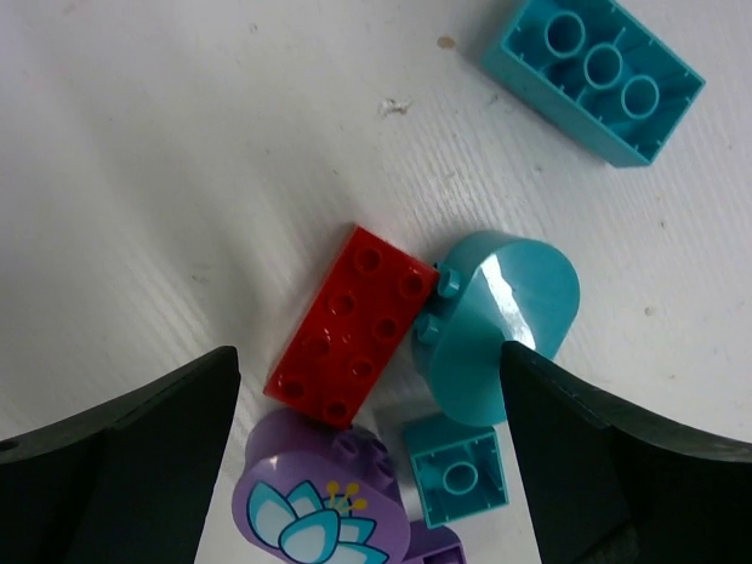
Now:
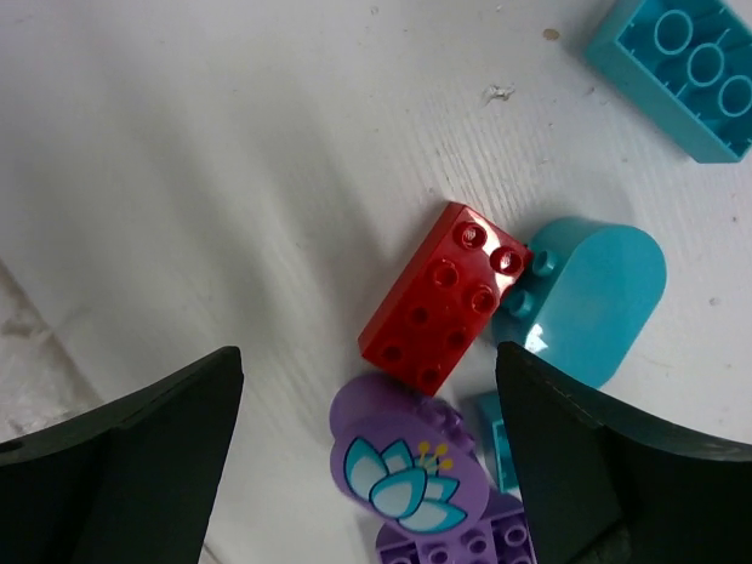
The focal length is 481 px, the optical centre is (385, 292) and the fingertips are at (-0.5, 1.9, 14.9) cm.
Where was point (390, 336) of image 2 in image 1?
[290, 371]
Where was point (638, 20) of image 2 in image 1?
[526, 23]
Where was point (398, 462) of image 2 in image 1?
[306, 505]
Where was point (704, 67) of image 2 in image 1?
[601, 69]
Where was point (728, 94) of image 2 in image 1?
[630, 95]
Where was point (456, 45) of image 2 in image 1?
[346, 59]
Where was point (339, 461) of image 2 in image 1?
[241, 508]
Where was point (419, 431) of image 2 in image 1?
[325, 470]
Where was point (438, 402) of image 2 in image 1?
[358, 434]
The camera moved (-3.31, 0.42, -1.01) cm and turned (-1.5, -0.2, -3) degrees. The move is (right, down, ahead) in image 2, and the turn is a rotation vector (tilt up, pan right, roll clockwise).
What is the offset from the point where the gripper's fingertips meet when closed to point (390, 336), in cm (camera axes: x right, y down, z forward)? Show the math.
In image 1: (290, 371)
Lens distortion: small
Without the rotation = (290, 371) rotated by (1.5, 0.2, 3) degrees = (288, 353)
Shift in x = 288 - 390 = -102 px
Pixels from centre = 288 - 385 = -97 px
Depth = (focal length * move right - pixels from centre * move ahead) / shift = (481 * (-3.31) - (-97) * (-1.01)) / (-102) = (-1592.11 - 97.97) / (-102) = -1690.08 / (-102) = 16.6 cm
Right of the camera = (x - centre x) * depth / focal length = (390 - 385) * 16.6 / 481 = 0.2 cm
Down from the camera = (y - centre y) * depth / focal length = (336 - 292) * 16.6 / 481 = 1.5 cm
Offset = (right, down, depth) - fingertips = (0.2, 1.5, 16.6) - (-0.5, 1.9, 14.9) = (0.7, -0.4, 1.7) cm
Between the fingers? maybe
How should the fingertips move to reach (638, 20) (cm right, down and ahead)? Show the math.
In image 1: (526, 23)
Lens distortion: small
Without the rotation = (526, 23) rotated by (1.5, 0.2, 3) degrees = (544, 14)
Shift in x = 544 - 638 = -94 px
Pixels from centre = 544 - 385 = 159 px
Depth = (focal length * move right - pixels from centre * move ahead) / shift = (481 * (-3.31) - 159 * (-1.01)) / (-94) = (-1592.11 - (-160.59)) / (-94) = -1431.52 / (-94) = 15.2 cm
Right of the camera = (x - centre x) * depth / focal length = (638 - 385) * 15.2 / 481 = 8.0 cm
Down from the camera = (y - centre y) * depth / focal length = (20 - 292) * 15.2 / 481 = -8.6 cm
Offset = (right, down, depth) - fingertips = (8.0, -8.6, 15.2) - (-0.5, 1.9, 14.9) = (8.5, -10.5, 0.3) cm
Between the fingers? no
